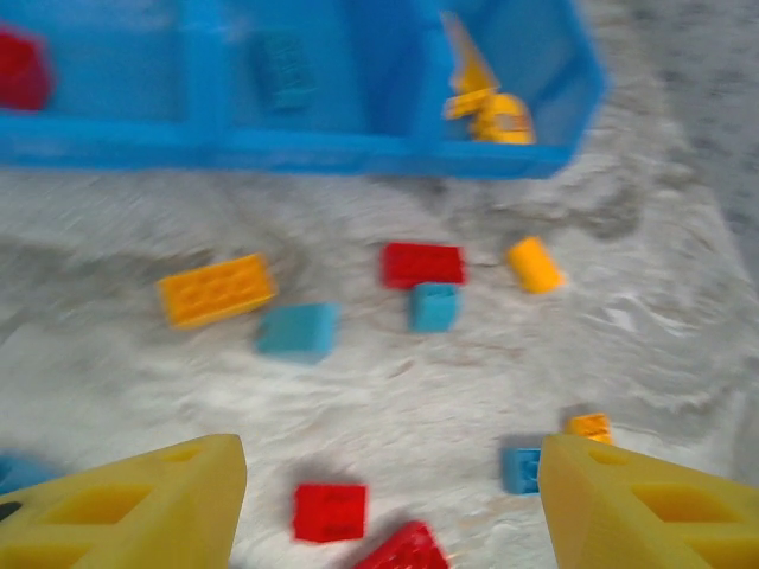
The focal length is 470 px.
In the image, is the red square brick located at (330,513) down or up with respect to the small teal block located at (435,306)?
1. down
2. up
Answer: 1
In comparison with the wide teal block located at (298,331), is the small teal block located at (435,306) positioned left or right in the photo?
1. right
2. left
Answer: 1
Given the location of the red square brick located at (330,513), what camera-frame translation (left/right, up/down, forward/back) would bring the red block located at (423,264) to it?
1. 62 mm to the right, then 152 mm up, then 81 mm back
2. 62 mm to the right, then 152 mm down, then 81 mm back
3. 62 mm to the left, then 152 mm down, then 81 mm back
4. 62 mm to the left, then 152 mm up, then 81 mm back
Answer: 3
When the small teal block located at (435,306) is moved to the long orange brick located at (216,288), does it go right or left in the photo?
1. left
2. right
Answer: 1
In which horizontal direction in the image must the orange block located at (534,264) be moved to line up with the gripper?
1. left
2. right
Answer: 1
